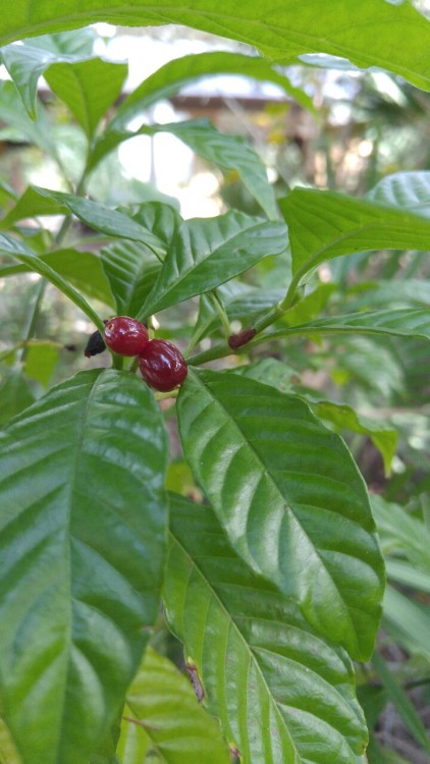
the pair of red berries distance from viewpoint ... 13.0 centimeters.
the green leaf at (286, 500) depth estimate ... 11.8 centimeters.
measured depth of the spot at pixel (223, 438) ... 12.2 centimeters.
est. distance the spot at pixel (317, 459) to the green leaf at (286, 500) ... 0.7 centimeters.
